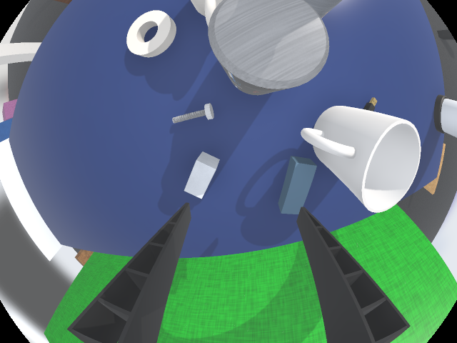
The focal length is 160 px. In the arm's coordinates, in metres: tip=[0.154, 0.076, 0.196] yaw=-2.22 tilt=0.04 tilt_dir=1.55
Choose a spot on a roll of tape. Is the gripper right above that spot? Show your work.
Roll of tape: at (160, 38)
Spot straight below the gripper: (244, 162)
Gap right in the picture: about -0.107 m
Gap up in the picture: about 0.164 m
Picture right, in the arm's axes = (cos(yaw), sin(yaw)) = (cos(-2.22), sin(-2.22)) = (-0.605, -0.797)
Picture up, in the arm's axes = (-sin(yaw), cos(yaw)) = (0.797, -0.605)
Move = gap right * picture right + gap up * picture up = -0.107 * (-0.605, -0.797) + 0.164 * (0.797, -0.605) = (0.195, -0.014) m
Target = tip + move = (0.154, 0.076) + (0.195, -0.014) = (0.349, 0.062) m
Length of the move = sqrt(0.195^2 + (-0.014)^2) = 0.196 m
Lined up (within 0.02 m)? 0.196 >= 0.02, so no
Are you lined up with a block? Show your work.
Block: at (201, 174)
Spot straight below the gripper: (244, 162)
Gap right in the picture: about -0.051 m
Gap up in the picture: about -0.005 m
Picture right, in the arm's axes = (cos(yaw), sin(yaw)) = (cos(-2.22), sin(-2.22)) = (-0.605, -0.797)
Picture up, in the arm's axes = (-sin(yaw), cos(yaw)) = (0.797, -0.605)
Move = gap right * picture right + gap up * picture up = -0.051 * (-0.605, -0.797) + (-0.005) * (0.797, -0.605) = (0.027, 0.044) m
Target = tip + move = (0.154, 0.076) + (0.027, 0.044) = (0.181, 0.120) m
Length of the move = sqrt(0.027^2 + 0.044^2) = 0.052 m
Lined up (within 0.02 m)? 0.052 >= 0.02, so no
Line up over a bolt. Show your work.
Bolt: at (198, 113)
Spot straight below the gripper: (244, 162)
Gap right in the picture: about -0.058 m
Gap up in the picture: about 0.064 m
Picture right, in the arm's axes = (cos(yaw), sin(yaw)) = (cos(-2.22), sin(-2.22)) = (-0.605, -0.797)
Picture up, in the arm's axes = (-sin(yaw), cos(yaw)) = (0.797, -0.605)
Move = gap right * picture right + gap up * picture up = -0.058 * (-0.605, -0.797) + 0.064 * (0.797, -0.605) = (0.086, 0.008) m
Target = tip + move = (0.154, 0.076) + (0.086, 0.008) = (0.240, 0.084) m
Length of the move = sqrt(0.086^2 + 0.008^2) = 0.086 m
Already lined up (within 0.02 m)? 0.086 >= 0.02, so no
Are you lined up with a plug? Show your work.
Plug: at (370, 104)
Spot straight below the gripper: (244, 162)
Gap right in the picture: about 0.174 m
Gap up in the picture: about 0.105 m
Picture right, in the arm's axes = (cos(yaw), sin(yaw)) = (cos(-2.22), sin(-2.22)) = (-0.605, -0.797)
Picture up, in the arm's axes = (-sin(yaw), cos(yaw)) = (0.797, -0.605)
Move = gap right * picture right + gap up * picture up = 0.174 * (-0.605, -0.797) + 0.105 * (0.797, -0.605) = (-0.022, -0.202) m
Target = tip + move = (0.154, 0.076) + (-0.022, -0.202) = (0.132, -0.126) m
Length of the move = sqrt((-0.022)^2 + (-0.202)^2) = 0.203 m
Lined up (within 0.02 m)? 0.203 >= 0.02, so no
